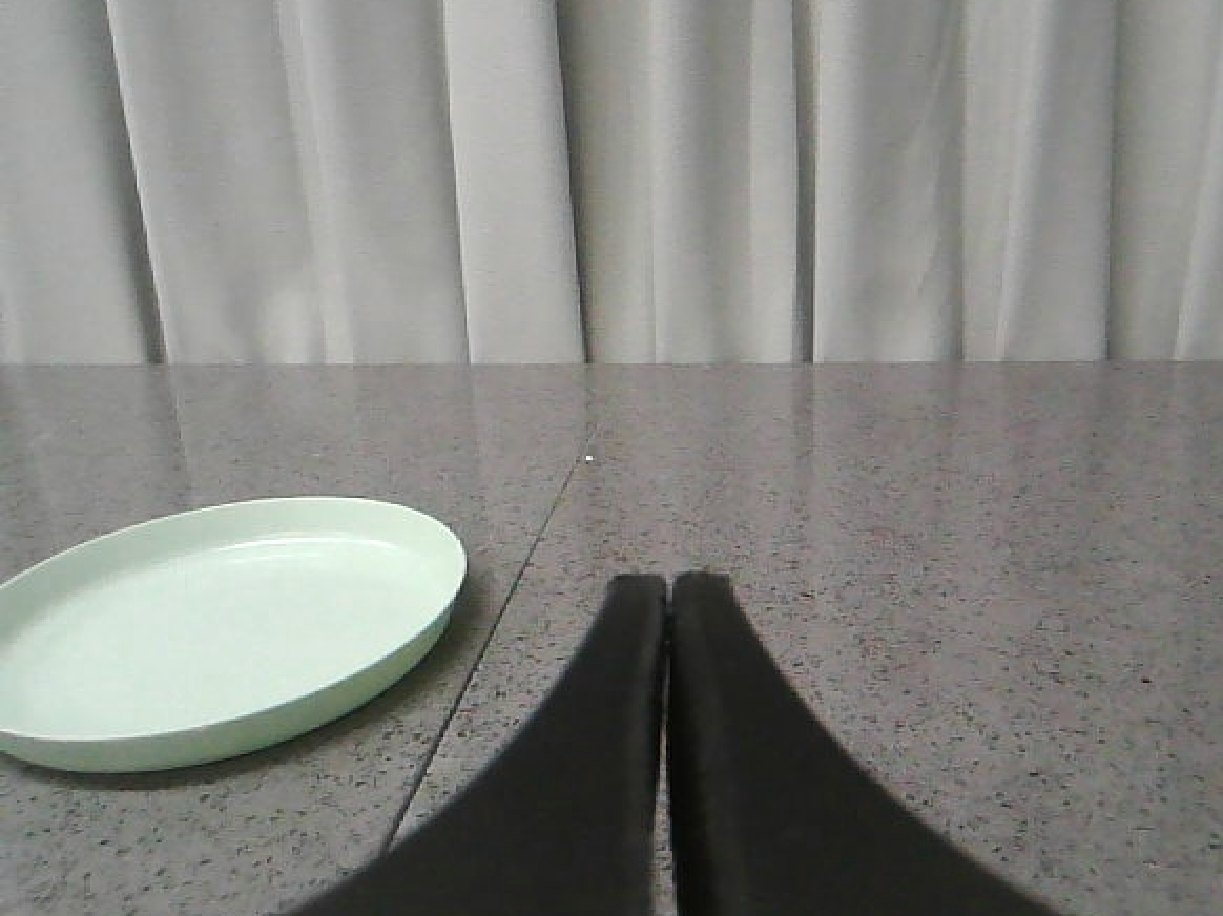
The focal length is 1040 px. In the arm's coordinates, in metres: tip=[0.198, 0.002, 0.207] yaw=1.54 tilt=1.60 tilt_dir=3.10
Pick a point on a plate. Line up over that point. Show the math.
Plate: pixel (221, 627)
Going straight down, the gripper lands: below the image
Offset right in the image: about -0.176 m
Offset up in the image: about 0.254 m
Image right, in the arm's axes = (cos(yaw), sin(yaw)) = (cos(1.54), sin(1.54)) = (0.031, 1.000)
Image up, in the arm's axes = (-sin(yaw), cos(yaw)) = (-1.000, 0.031)
Move = offset right * image right + offset up * image up = -0.176 * (0.031, 1.000) + 0.254 * (-1.000, 0.031) = (-0.259, -0.168) m
New position = tip + move = (0.198, 0.002) + (-0.259, -0.168) = (-0.061, -0.166) m
Length of the move = sqrt((-0.259)^2 + (-0.168)^2) = 0.309 m
Lined up before the move (within 0.02 m)? 0.309 >= 0.02, so no
